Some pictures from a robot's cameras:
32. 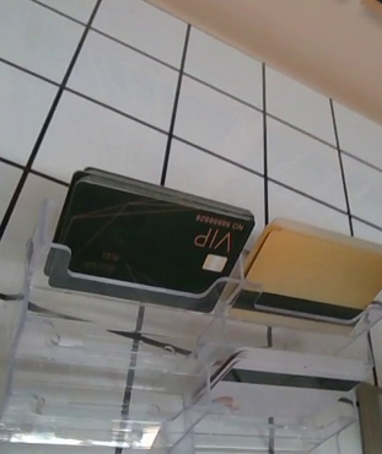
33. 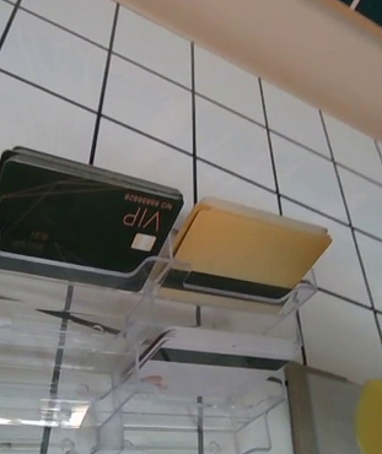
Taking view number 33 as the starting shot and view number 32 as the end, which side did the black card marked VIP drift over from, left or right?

Left.

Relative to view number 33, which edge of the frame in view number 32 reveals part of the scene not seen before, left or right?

Left.

